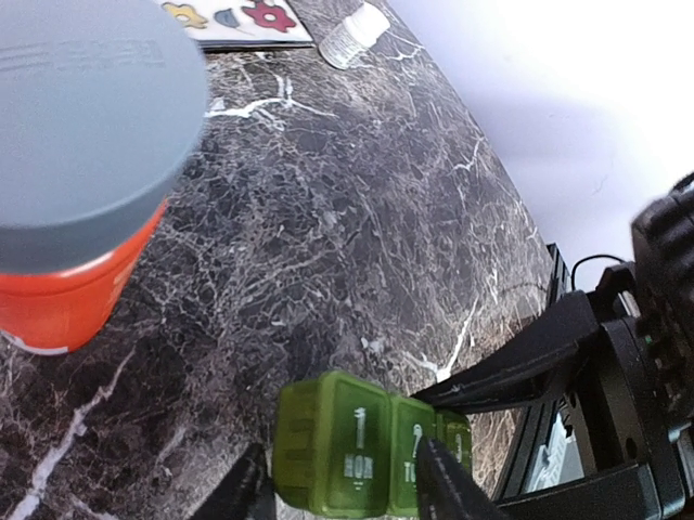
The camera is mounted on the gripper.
Tell me how far the end effector's fingertips are from the white bottle. In centimeters, please. Round it. Answer: 30 cm
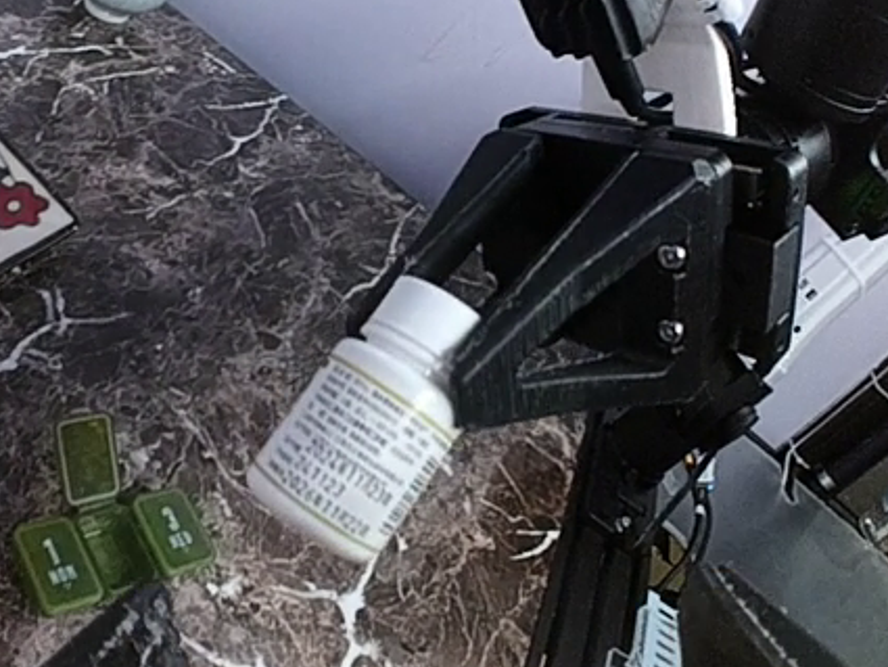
Tell me how far the end effector's fingertips are from the bottle at pixel 343,469. In centimeters, please. Round it. Answer: 4 cm
